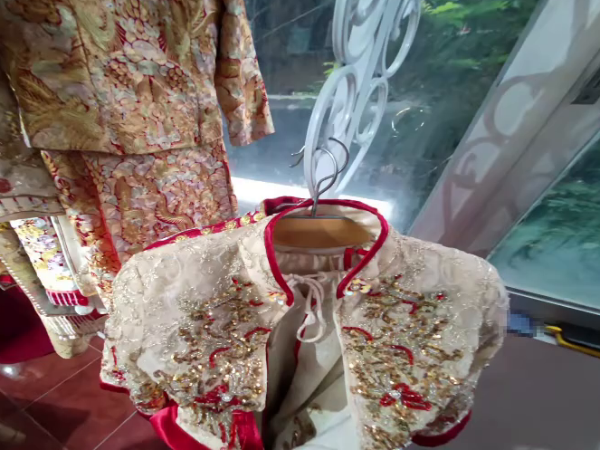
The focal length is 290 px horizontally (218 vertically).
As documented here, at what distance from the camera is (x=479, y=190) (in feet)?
2.061

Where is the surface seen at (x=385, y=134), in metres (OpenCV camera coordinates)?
(0.154, -0.226, 0.651)

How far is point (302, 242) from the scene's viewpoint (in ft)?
1.033

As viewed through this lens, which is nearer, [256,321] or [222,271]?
[222,271]

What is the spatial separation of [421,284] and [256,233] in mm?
194

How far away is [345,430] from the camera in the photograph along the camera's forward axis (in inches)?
13.36

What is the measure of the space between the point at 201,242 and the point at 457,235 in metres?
0.589

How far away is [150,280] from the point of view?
26.3 cm

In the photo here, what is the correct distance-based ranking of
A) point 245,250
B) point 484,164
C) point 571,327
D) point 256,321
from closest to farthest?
point 245,250 < point 256,321 < point 484,164 < point 571,327

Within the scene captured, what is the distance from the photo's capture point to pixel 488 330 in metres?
0.351

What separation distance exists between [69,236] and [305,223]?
0.464m

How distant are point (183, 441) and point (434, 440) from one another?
401 mm

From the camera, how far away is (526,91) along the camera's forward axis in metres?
0.537

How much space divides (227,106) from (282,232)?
452mm

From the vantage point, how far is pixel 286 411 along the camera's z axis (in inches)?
18.25

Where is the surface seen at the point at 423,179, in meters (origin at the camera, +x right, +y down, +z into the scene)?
(0.236, -0.113, 0.671)

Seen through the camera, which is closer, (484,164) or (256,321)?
(256,321)

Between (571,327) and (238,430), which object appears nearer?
(238,430)

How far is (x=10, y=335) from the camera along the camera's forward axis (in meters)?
1.240

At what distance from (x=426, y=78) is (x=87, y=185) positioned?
210.5 cm

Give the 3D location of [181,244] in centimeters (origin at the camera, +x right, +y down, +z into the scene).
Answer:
(-12.4, 2.5, 28.6)

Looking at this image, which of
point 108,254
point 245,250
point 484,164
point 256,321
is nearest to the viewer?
point 245,250

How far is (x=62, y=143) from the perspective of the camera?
1.094 feet
